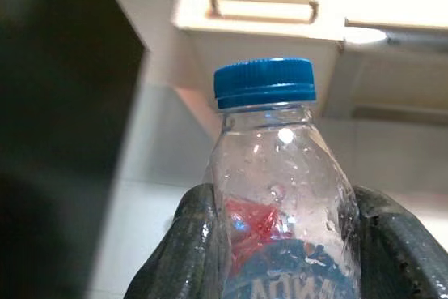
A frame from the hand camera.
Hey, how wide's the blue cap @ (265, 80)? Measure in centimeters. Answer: Probably around 1.1 cm.
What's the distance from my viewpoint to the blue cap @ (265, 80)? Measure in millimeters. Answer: Roughly 81 mm.
